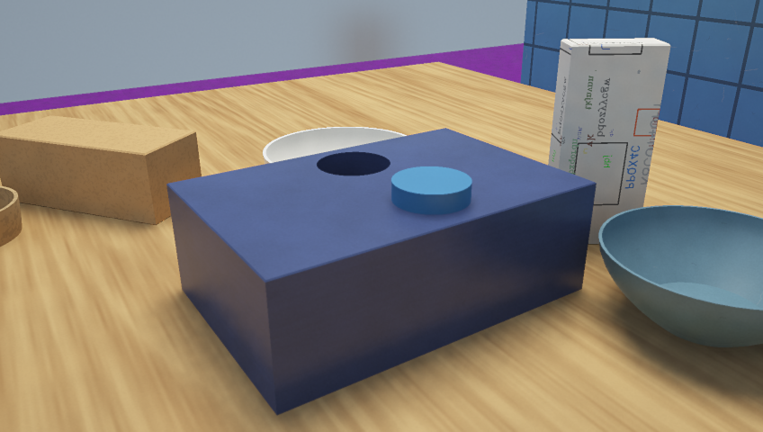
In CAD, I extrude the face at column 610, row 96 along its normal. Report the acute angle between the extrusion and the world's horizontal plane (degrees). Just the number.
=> 0
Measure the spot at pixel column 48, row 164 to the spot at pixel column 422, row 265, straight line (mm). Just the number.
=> 255
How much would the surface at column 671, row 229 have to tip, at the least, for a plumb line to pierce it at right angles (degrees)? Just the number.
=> 61
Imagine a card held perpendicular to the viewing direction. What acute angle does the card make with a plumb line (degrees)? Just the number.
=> 24
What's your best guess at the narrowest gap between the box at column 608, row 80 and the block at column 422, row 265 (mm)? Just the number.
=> 21
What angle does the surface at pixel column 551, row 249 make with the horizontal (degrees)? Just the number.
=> 90
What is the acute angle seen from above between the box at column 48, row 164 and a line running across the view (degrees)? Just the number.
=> 20
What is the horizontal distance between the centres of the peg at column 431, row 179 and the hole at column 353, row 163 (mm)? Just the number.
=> 55
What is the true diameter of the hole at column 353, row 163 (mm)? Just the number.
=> 34
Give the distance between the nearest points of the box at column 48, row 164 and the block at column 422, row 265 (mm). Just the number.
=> 78
